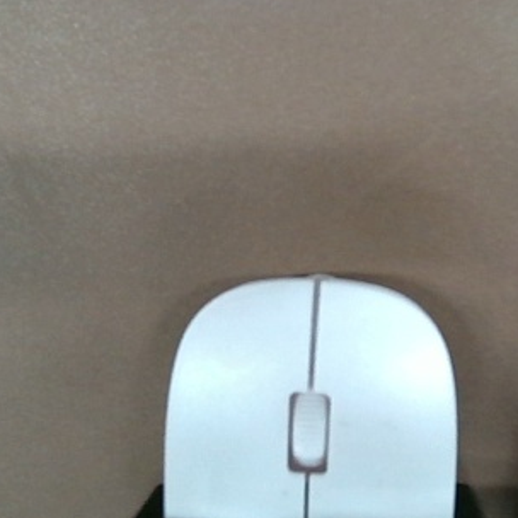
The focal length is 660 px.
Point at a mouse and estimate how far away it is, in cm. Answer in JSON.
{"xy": [310, 464], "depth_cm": 12.9}
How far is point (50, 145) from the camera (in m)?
0.13
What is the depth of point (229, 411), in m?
0.13
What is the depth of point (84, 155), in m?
0.13
